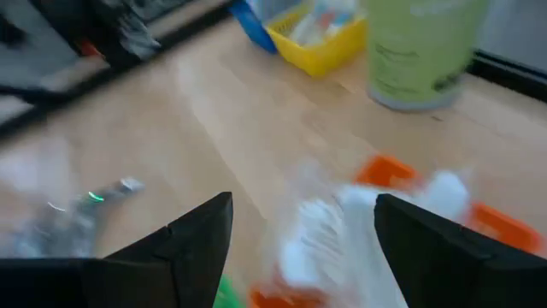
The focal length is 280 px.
The image puts the packets located at (343, 223) at a depth of 168 mm.
The image puts pixel (421, 198) at a depth of 185 mm.
The nearer to the camera, of pixel (408, 159) and pixel (181, 26), is pixel (408, 159).
Of pixel (180, 19) and pixel (355, 105), the one in front from the camera's view is pixel (355, 105).
In this image, the depth of pixel (441, 207) is roughly 179 mm.
